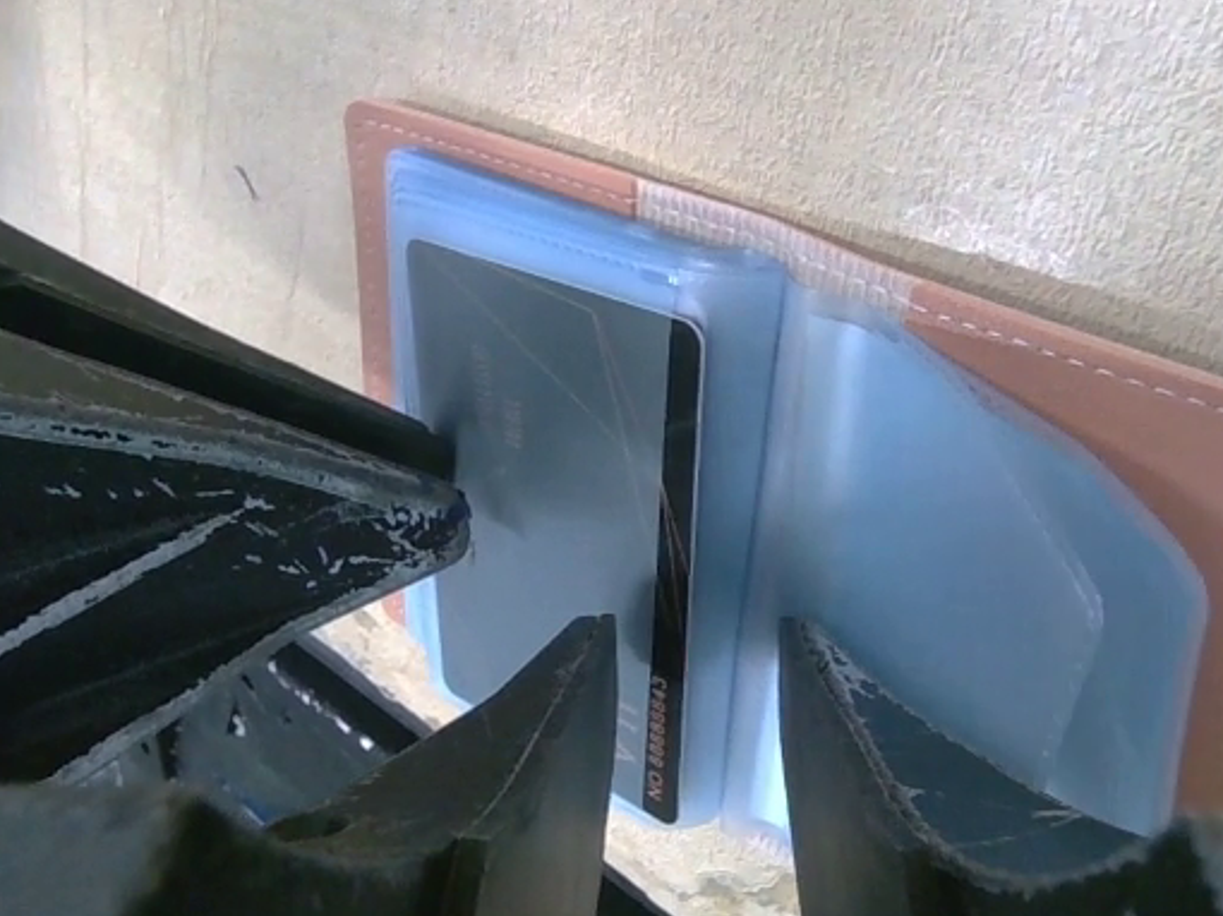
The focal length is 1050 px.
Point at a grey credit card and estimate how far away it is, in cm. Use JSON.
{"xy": [557, 372], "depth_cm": 14.8}
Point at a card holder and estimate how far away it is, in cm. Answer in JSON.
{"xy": [699, 408], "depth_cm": 13.6}
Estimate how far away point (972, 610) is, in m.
0.130
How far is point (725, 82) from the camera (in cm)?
12.8
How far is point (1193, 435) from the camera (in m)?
0.109
